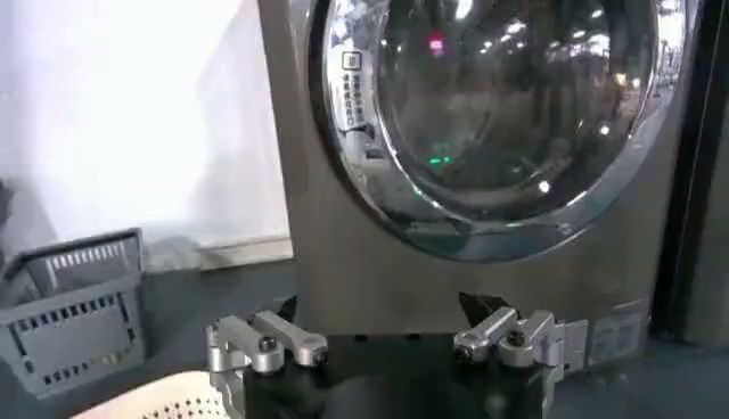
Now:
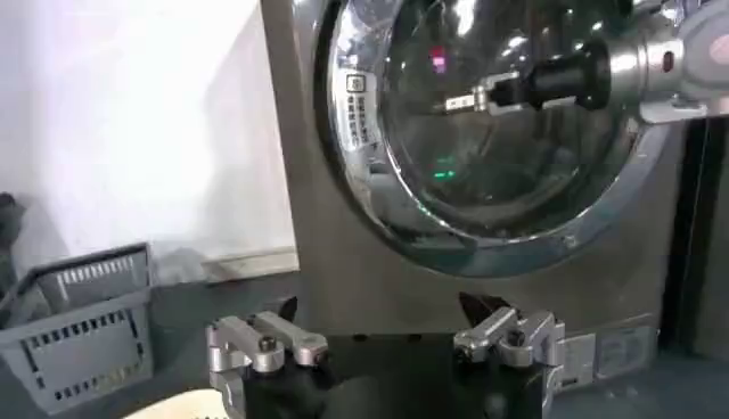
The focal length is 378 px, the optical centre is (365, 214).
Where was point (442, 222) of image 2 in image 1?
[438, 207]
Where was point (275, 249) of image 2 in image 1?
[269, 237]
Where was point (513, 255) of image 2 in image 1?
[508, 240]
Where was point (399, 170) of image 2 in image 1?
[395, 154]
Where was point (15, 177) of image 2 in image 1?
[4, 162]
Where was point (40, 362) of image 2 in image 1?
[28, 346]
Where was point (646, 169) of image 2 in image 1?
[641, 157]
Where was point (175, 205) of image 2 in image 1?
[168, 191]
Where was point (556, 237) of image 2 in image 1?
[550, 224]
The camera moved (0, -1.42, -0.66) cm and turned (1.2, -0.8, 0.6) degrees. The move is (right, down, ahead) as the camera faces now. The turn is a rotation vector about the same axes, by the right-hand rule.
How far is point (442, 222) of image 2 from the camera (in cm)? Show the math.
Same point in image 1: (438, 207)
Lens distortion: small
Corrected for the turn = (438, 207) rotated by (-1.2, 0.8, -0.6) degrees = (443, 214)
Parallax in y = 214 - 222 = -8 px, too small to triangulate
Depth: about 57.2 cm
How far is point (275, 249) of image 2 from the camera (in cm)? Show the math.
Same point in image 1: (269, 237)
Lens distortion: small
Corrected for the turn = (269, 237) rotated by (-1.2, 0.8, -0.6) degrees = (275, 246)
Parallax in y = 246 - 249 = -3 px, too small to triangulate
Depth: about 140.6 cm
